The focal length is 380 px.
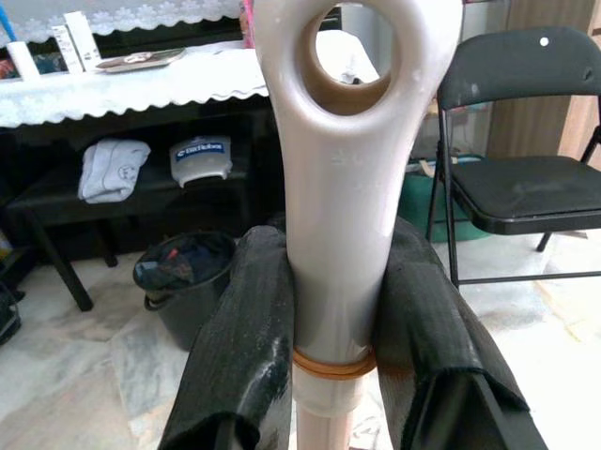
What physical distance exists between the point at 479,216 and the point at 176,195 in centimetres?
75.4

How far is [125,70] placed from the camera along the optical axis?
97.1cm

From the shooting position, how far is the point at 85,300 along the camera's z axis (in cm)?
121.7

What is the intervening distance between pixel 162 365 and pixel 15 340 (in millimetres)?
502

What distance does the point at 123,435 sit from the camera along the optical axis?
87.5cm

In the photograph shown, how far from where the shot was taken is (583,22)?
3.598ft

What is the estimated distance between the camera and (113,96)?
97.8 centimetres

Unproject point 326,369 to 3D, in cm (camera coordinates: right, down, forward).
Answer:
(0.6, 3.4, 8.8)

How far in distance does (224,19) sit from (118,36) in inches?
12.79

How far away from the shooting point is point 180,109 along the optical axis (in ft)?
3.300

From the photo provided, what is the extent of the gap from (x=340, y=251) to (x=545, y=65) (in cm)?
113.2

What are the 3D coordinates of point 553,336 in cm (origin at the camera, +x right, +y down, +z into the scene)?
(64.6, 29.0, 97.5)

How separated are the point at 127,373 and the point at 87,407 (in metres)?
0.111

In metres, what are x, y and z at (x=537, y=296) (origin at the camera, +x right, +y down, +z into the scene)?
(0.672, 0.210, 1.085)

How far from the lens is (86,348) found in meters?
1.096

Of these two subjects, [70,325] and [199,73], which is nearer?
[199,73]

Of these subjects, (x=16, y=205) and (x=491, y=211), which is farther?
(x=16, y=205)

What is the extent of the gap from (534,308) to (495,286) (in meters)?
0.119

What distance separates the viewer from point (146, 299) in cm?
98.6

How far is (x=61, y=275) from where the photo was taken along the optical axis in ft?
3.791
